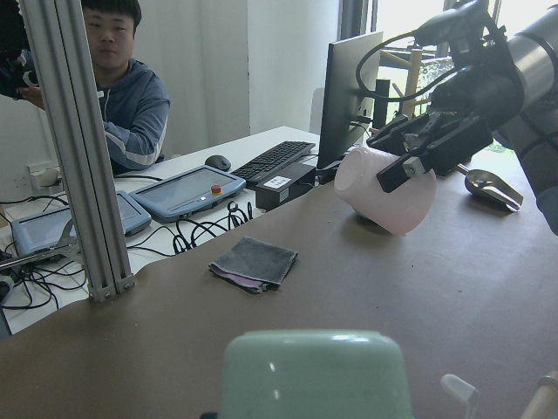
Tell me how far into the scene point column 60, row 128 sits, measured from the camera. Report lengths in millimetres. Depth: 529 millimetres.
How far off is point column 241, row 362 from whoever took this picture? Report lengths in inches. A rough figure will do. Depth: 5 inches.
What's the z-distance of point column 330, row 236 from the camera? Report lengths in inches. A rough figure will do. I'd say 33 inches.
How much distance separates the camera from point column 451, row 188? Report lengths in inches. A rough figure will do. Somewhere near 42 inches.
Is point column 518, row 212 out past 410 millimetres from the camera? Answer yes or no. Yes
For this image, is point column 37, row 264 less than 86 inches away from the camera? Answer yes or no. Yes
